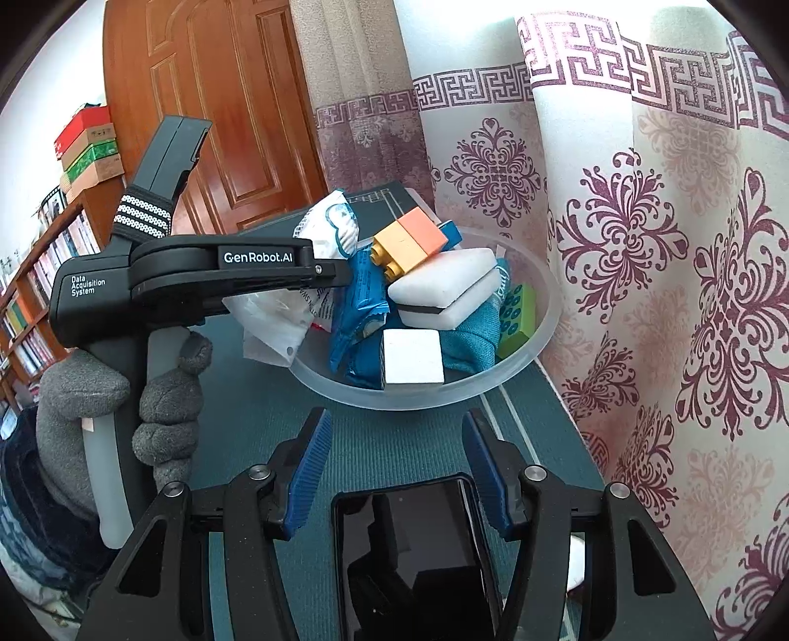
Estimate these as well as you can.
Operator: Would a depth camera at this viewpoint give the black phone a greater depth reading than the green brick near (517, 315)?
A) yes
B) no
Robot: B)
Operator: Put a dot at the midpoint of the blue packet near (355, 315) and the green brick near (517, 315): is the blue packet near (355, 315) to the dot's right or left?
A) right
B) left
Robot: B)
